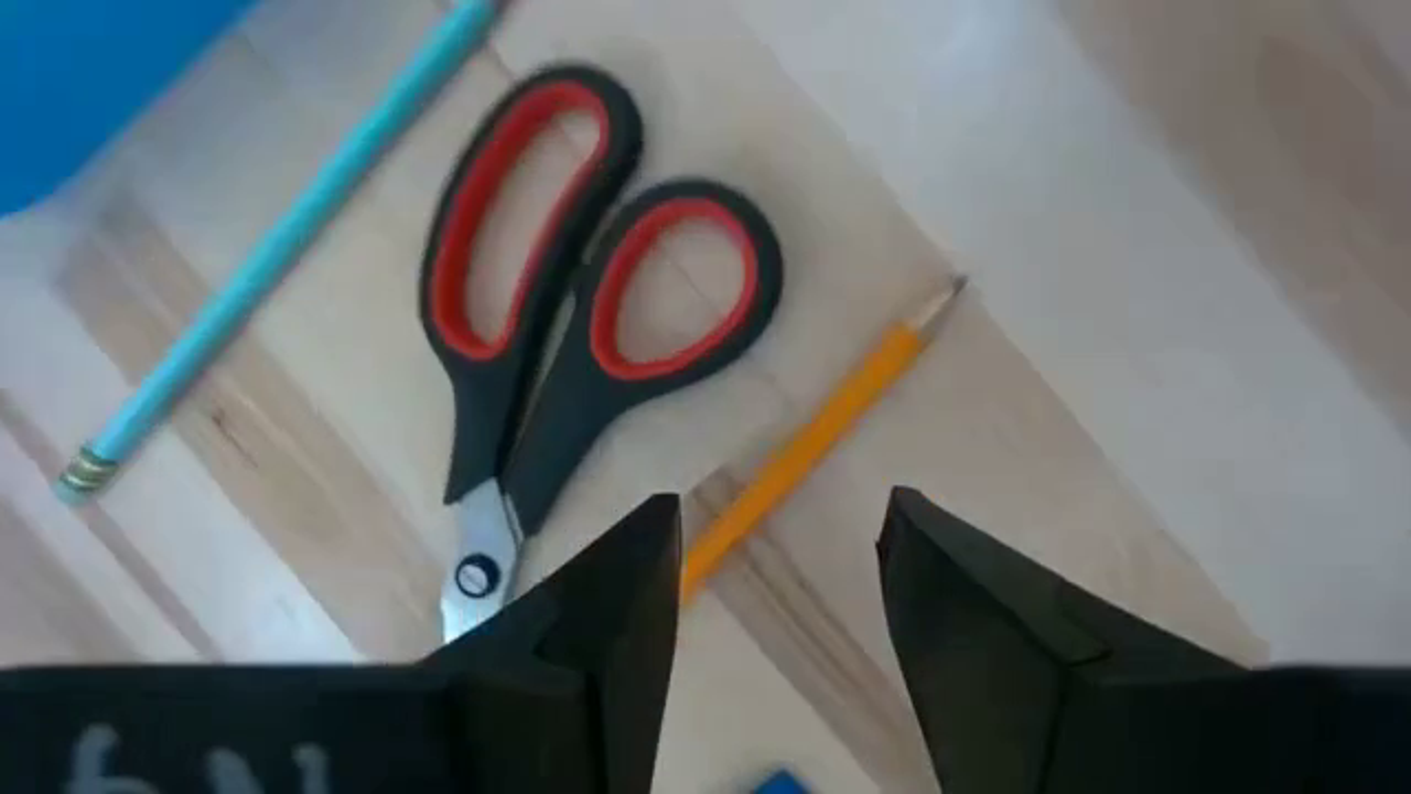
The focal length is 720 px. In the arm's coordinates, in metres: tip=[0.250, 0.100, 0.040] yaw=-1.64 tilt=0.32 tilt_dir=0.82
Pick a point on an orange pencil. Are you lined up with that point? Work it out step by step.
Orange pencil: at (816, 435)
Spot straight below the gripper: (813, 455)
Error right in the image: about 0.001 m
Error up in the image: about 0.005 m
Image right, in the arm's axes = (cos(yaw), sin(yaw)) = (cos(-1.64), sin(-1.64)) = (-0.069, -0.998)
Image up, in the arm's axes = (-sin(yaw), cos(yaw)) = (0.998, -0.069)
Move = error right * image right + error up * image up = 0.001 * (-0.069, -0.998) + 0.005 * (0.998, -0.069) = (0.005, -0.001) m
Target = tip + move = (0.250, 0.100) + (0.005, -0.001) = (0.255, 0.099) m
Length of the move = sqrt(0.005^2 + (-0.001)^2) = 0.005 m
Lined up (within 0.02 m)? 0.005 < 0.02, so yes
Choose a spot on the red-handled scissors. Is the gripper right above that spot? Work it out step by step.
Red-handled scissors: at (574, 287)
Spot straight below the gripper: (813, 455)
Error right in the image: about -0.053 m
Error up in the image: about 0.035 m
Image right, in the arm's axes = (cos(yaw), sin(yaw)) = (cos(-1.64), sin(-1.64)) = (-0.069, -0.998)
Image up, in the arm's axes = (-sin(yaw), cos(yaw)) = (0.998, -0.069)
Move = error right * image right + error up * image up = -0.053 * (-0.069, -0.998) + 0.035 * (0.998, -0.069) = (0.039, 0.050) m
Target = tip + move = (0.250, 0.100) + (0.039, 0.050) = (0.289, 0.150) m
Length of the move = sqrt(0.039^2 + 0.050^2) = 0.063 m
Lined up (within 0.02 m)? 0.063 >= 0.02, so no
